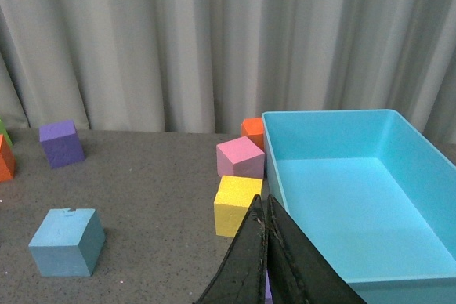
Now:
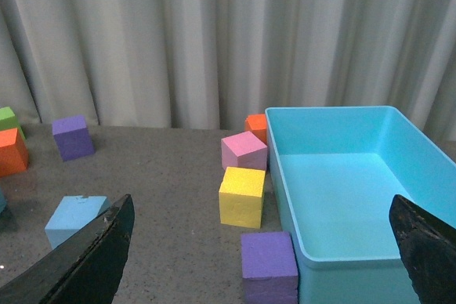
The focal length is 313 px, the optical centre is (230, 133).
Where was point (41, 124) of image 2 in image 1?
[30, 129]
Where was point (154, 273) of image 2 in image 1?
[146, 291]
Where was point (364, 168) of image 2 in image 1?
[364, 173]
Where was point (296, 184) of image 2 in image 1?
[294, 191]
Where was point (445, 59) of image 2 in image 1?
[447, 60]
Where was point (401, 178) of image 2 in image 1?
[403, 184]
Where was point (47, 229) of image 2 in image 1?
[31, 246]
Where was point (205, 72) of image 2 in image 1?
[199, 74]
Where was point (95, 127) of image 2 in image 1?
[85, 131]
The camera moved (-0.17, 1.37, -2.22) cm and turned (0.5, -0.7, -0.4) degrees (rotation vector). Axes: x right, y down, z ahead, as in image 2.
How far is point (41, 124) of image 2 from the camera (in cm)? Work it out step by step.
In image 1: (30, 129)
Lens distortion: small
Corrected for the turn = (30, 129) rotated by (-0.5, 0.7, 0.4) degrees = (35, 130)
Shift in x = 35 - 41 = -6 px, too small to triangulate
Depth by eye: about 72.9 cm
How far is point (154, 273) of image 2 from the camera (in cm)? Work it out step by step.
In image 1: (146, 291)
Lens distortion: small
Corrected for the turn = (146, 291) rotated by (-0.5, 0.7, 0.4) degrees = (149, 293)
Shift in y = 293 - 273 = 20 px
Pixels from centre = 293 - 133 = 160 px
Depth = (focal length * move down - pixels from centre * move ahead) / shift = (313 * 1.37 - 160 * (-2.22)) / 20 = (428.81 - (-355.2)) / 20 = 784.01 / 20 = 39.2 cm
